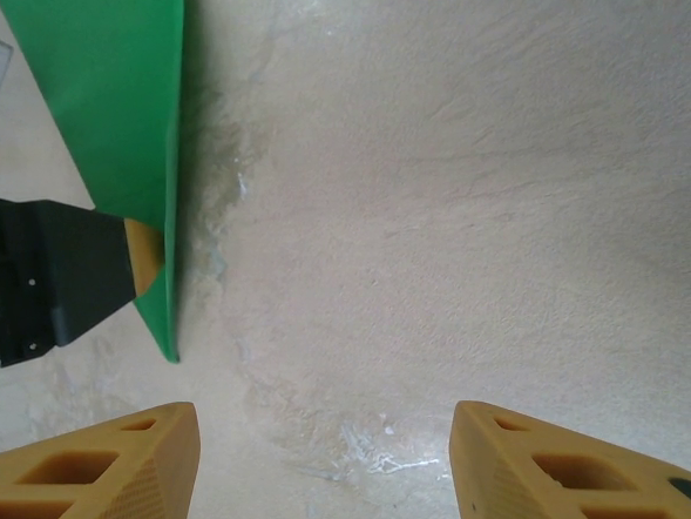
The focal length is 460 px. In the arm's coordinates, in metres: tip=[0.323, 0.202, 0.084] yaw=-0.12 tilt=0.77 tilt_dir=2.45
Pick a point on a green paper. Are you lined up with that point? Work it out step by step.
Green paper: at (99, 39)
Spot straight below the gripper: (468, 347)
Error right in the image: about -0.209 m
Error up in the image: about 0.142 m
Image right, in the arm's axes = (cos(yaw), sin(yaw)) = (cos(-0.12), sin(-0.12)) = (0.993, -0.120)
Image up, in the arm's axes = (-sin(yaw), cos(yaw)) = (0.120, 0.993)
Move = error right * image right + error up * image up = -0.209 * (0.993, -0.120) + 0.142 * (0.120, 0.993) = (-0.190, 0.166) m
Target = tip + move = (0.323, 0.202) + (-0.190, 0.166) = (0.133, 0.368) m
Length of the move = sqrt((-0.190)^2 + 0.166^2) = 0.252 m
Lined up (within 0.02 m)? 0.252 >= 0.02, so no
